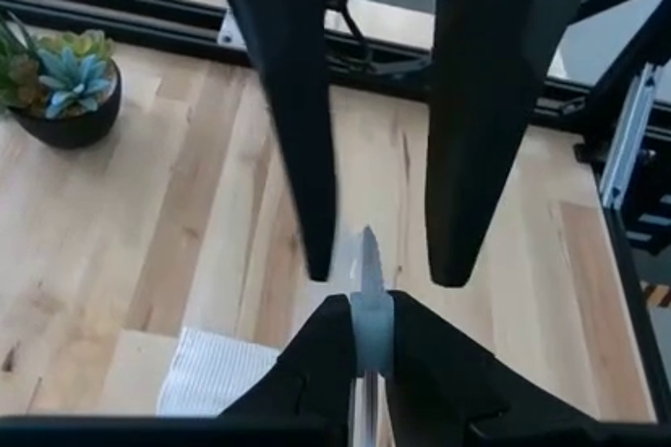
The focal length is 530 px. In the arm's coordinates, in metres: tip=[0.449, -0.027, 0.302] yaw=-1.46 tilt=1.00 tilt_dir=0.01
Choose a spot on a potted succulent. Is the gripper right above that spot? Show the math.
Potted succulent: pixel (54, 83)
Where the gripper would land: below the picture
Gap right in the picture ~ -0.190 m
Gap up in the picture ~ 0.287 m
Picture right, in the arm's axes = (cos(yaw), sin(yaw)) = (cos(-1.46), sin(-1.46)) = (0.111, -0.994)
Picture up, in the arm's axes = (-sin(yaw), cos(yaw)) = (0.994, 0.111)
Move = gap right * picture right + gap up * picture up = -0.190 * (0.111, -0.994) + 0.287 * (0.994, 0.111) = (0.264, 0.221) m
Target = tip + move = (0.449, -0.027) + (0.264, 0.221) = (0.713, 0.194) m
Distance to move = sqrt(0.264**2 + 0.221**2) = 0.344 m
Lined up (within 0.02 m)? 0.344 >= 0.02, so no
